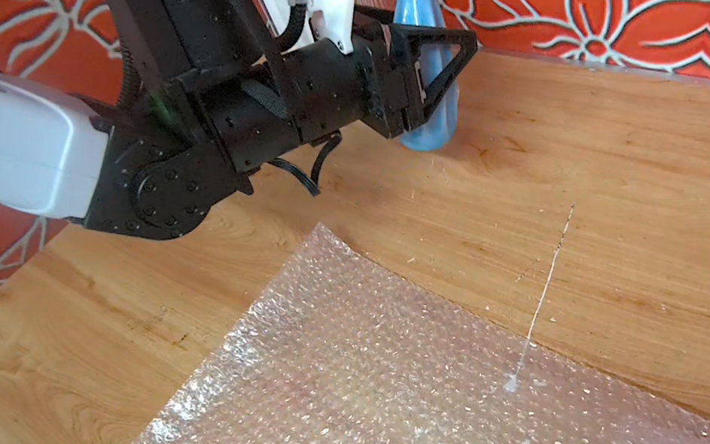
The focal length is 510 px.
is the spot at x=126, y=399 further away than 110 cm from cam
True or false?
false
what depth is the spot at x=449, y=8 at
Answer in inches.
27.8 in
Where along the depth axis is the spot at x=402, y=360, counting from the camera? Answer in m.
0.397 m
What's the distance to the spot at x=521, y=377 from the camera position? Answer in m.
0.349 m
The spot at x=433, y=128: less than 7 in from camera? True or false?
false
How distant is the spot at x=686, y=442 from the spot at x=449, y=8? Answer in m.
0.593 m
